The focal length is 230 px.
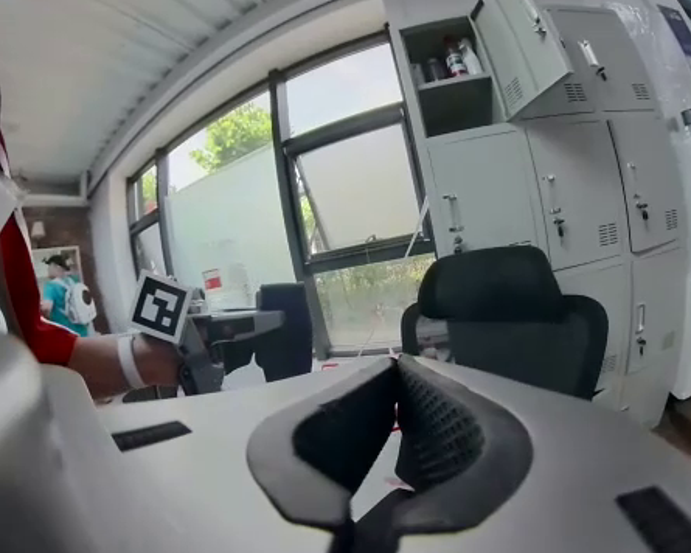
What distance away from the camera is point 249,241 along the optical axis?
6.065ft

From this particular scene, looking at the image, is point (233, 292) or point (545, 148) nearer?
point (545, 148)

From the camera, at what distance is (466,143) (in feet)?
1.746

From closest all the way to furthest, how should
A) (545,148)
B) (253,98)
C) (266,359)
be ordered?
(266,359) → (545,148) → (253,98)

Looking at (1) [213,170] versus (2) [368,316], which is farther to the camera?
(1) [213,170]

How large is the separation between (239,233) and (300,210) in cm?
60.9

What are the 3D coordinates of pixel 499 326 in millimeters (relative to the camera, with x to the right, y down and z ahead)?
(373, 137, 506)

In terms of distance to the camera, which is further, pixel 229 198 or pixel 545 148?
pixel 229 198

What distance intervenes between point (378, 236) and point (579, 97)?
4.223ft

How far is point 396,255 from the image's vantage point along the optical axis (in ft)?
4.545

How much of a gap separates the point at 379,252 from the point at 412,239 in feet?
0.736

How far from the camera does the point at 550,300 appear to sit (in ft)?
1.247

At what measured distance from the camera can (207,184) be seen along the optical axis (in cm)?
195.7

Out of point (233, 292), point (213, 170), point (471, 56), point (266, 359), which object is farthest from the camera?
point (213, 170)

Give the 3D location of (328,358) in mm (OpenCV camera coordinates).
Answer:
(-135, 601, 1748)

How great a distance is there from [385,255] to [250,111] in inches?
64.22

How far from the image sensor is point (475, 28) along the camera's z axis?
420 mm

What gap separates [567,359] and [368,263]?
3.873 ft

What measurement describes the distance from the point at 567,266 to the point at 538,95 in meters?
0.477

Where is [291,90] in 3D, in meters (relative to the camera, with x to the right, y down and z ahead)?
(-0.489, -1.414, 1.520)

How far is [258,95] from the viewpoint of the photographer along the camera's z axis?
62.82 inches

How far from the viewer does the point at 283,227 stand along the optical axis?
1.687 metres

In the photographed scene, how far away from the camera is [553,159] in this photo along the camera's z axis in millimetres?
440
